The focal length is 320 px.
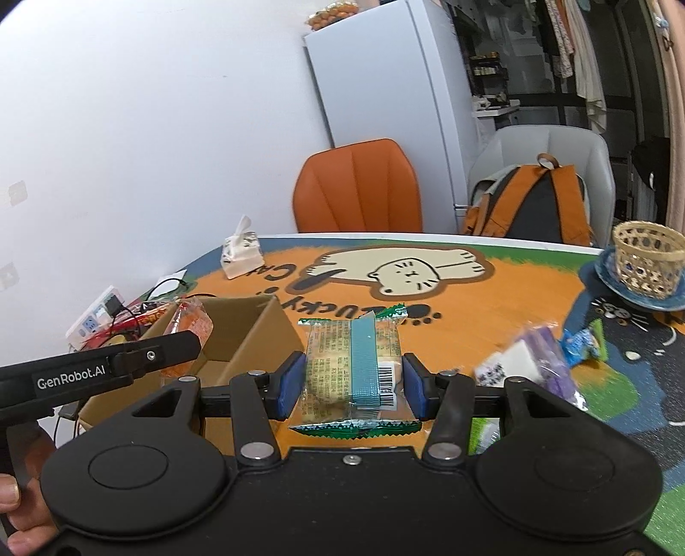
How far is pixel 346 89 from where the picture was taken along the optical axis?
3.582 feet

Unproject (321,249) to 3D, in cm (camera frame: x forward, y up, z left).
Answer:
(66.9, 6.8, 6.4)

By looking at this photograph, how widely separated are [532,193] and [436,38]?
2.209ft

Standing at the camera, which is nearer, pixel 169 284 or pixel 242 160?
pixel 169 284

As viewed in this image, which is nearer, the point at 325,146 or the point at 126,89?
the point at 126,89

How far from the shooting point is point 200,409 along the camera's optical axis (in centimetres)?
8.0

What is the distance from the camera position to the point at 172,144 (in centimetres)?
77.1

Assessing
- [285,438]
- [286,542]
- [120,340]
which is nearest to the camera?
[286,542]

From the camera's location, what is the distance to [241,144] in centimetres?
96.2

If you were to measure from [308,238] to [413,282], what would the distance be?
0.36 meters

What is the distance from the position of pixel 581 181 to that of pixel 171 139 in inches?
44.32

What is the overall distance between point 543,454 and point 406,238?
0.58m

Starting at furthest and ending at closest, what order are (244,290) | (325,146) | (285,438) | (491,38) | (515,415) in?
1. (491,38)
2. (325,146)
3. (244,290)
4. (285,438)
5. (515,415)

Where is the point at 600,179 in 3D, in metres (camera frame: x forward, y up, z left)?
(0.581, 0.251, -0.609)

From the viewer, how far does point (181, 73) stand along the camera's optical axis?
73.0 cm

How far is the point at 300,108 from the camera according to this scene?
1.13 metres

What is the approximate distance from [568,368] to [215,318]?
1.209 feet

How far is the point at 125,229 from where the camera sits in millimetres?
701

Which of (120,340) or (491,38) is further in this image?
(491,38)

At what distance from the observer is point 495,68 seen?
7.279ft

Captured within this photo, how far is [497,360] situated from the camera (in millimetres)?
254

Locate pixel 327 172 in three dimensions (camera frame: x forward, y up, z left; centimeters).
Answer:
(116.9, 41.8, 9.2)

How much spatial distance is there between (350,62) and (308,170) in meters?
0.47
